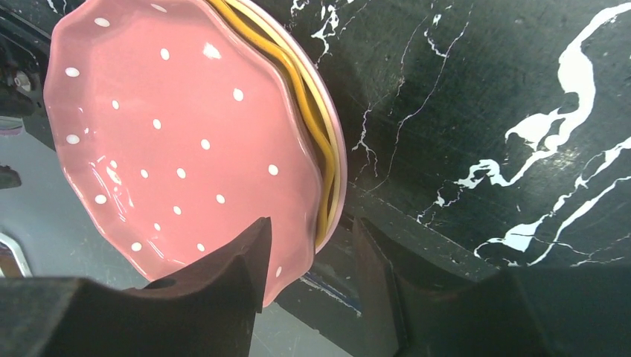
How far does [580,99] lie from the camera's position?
14.0cm

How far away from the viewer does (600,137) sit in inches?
5.63

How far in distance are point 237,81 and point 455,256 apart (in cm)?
16.4

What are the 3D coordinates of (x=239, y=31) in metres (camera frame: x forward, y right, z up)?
(0.149, -0.035, 0.070)

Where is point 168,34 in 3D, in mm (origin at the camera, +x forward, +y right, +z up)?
(166, -77, 77)

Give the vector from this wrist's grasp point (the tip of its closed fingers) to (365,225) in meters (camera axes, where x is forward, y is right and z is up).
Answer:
(-0.023, 0.027, 0.001)

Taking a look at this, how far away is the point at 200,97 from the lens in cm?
17.6

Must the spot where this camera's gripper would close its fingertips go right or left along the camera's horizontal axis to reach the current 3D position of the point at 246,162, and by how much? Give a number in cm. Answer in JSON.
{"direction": "left", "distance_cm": 3.1}

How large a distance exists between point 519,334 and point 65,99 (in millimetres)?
261

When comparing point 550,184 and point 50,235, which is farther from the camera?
point 50,235

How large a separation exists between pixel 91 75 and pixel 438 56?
203mm

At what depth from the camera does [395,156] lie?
18.9cm

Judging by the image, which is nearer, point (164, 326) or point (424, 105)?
point (164, 326)

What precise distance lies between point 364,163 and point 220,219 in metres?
0.098

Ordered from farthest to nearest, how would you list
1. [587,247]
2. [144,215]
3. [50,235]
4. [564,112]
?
[50,235], [144,215], [587,247], [564,112]

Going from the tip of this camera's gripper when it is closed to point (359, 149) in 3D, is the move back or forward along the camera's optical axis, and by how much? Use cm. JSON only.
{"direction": "forward", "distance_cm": 4.8}

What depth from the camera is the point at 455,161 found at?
175 millimetres

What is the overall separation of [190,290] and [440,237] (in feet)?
0.557

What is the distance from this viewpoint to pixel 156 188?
21.9cm

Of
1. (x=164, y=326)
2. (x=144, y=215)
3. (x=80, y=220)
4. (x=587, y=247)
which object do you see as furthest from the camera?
(x=80, y=220)

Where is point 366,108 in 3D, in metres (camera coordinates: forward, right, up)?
(0.184, 0.029, 0.042)

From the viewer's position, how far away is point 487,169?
17.0cm

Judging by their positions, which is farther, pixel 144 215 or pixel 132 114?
pixel 144 215

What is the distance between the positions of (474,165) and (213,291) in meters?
0.152

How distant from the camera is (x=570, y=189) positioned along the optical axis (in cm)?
15.7

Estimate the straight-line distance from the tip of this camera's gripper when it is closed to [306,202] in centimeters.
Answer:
2.5

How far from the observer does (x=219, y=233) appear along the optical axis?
212 mm
